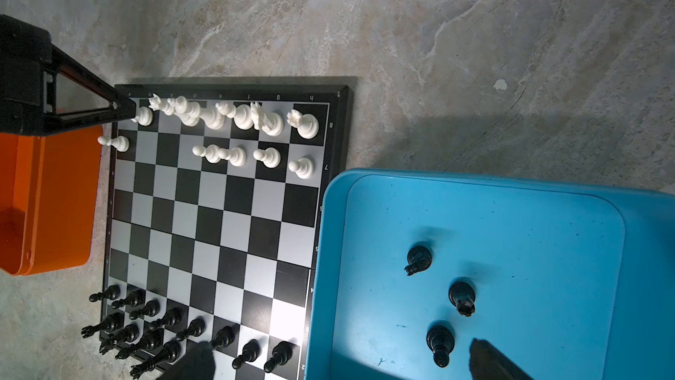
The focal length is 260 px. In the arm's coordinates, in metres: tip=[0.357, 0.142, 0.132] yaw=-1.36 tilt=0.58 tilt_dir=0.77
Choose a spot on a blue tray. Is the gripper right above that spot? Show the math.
Blue tray: at (577, 261)
Spot straight below the gripper: (386, 275)
Offset right in the image ≈ 0.123 m
Offset up in the image ≈ 0.018 m
Image right, in the arm's axes = (cos(yaw), sin(yaw)) = (cos(-1.36), sin(-1.36)) = (0.209, -0.978)
Image up, in the arm's axes = (-sin(yaw), cos(yaw)) = (0.978, 0.209)
Move = offset right × image right + offset up × image up = 0.123 × (0.209, -0.978) + 0.018 × (0.978, 0.209) = (0.043, -0.117) m
Target = tip + move = (0.357, 0.142) + (0.043, -0.117) = (0.400, 0.025) m
Length of the move = √(0.043² + (-0.117)²) = 0.125 m
Lined up (within 0.02 m)? 0.125 ≥ 0.02, so no
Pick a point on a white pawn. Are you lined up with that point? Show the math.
White pawn: at (269, 155)
Spot straight below the gripper: (386, 275)
Offset right in the image ≈ -0.092 m
Offset up in the image ≈ 0.093 m
Image right, in the arm's axes = (cos(yaw), sin(yaw)) = (cos(-1.36), sin(-1.36)) = (0.209, -0.978)
Image up, in the arm's axes = (-sin(yaw), cos(yaw)) = (0.978, 0.209)
Move = offset right × image right + offset up × image up = -0.092 × (0.209, -0.978) + 0.093 × (0.978, 0.209) = (0.072, 0.109) m
Target = tip + move = (0.357, 0.142) + (0.072, 0.109) = (0.429, 0.251) m
Length of the move = √(0.072² + 0.109²) = 0.131 m
Lined up (within 0.02 m)? 0.131 ≥ 0.02, so no
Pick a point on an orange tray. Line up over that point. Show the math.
Orange tray: at (41, 213)
Spot straight below the gripper: (386, 275)
Offset right in the image ≈ -0.374 m
Offset up in the image ≈ 0.049 m
Image right, in the arm's axes = (cos(yaw), sin(yaw)) = (cos(-1.36), sin(-1.36)) = (0.209, -0.978)
Image up, in the arm's axes = (-sin(yaw), cos(yaw)) = (0.978, 0.209)
Move = offset right × image right + offset up × image up = -0.374 × (0.209, -0.978) + 0.049 × (0.978, 0.209) = (-0.030, 0.376) m
Target = tip + move = (0.357, 0.142) + (-0.030, 0.376) = (0.327, 0.518) m
Length of the move = √((-0.030)² + 0.376²) = 0.377 m
Lined up before moving (within 0.02 m)? 0.377 ≥ 0.02, so no
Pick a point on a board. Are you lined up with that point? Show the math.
Board: at (213, 230)
Spot straight below the gripper: (386, 275)
Offset right in the image ≈ -0.165 m
Offset up in the image ≈ 0.032 m
Image right, in the arm's axes = (cos(yaw), sin(yaw)) = (cos(-1.36), sin(-1.36)) = (0.209, -0.978)
Image up, in the arm's axes = (-sin(yaw), cos(yaw)) = (0.978, 0.209)
Move = offset right × image right + offset up × image up = -0.165 × (0.209, -0.978) + 0.032 × (0.978, 0.209) = (-0.003, 0.168) m
Target = tip + move = (0.357, 0.142) + (-0.003, 0.168) = (0.354, 0.310) m
Length of the move = √((-0.003)² + 0.168²) = 0.168 m
Lined up (within 0.02 m)? 0.168 ≥ 0.02, so no
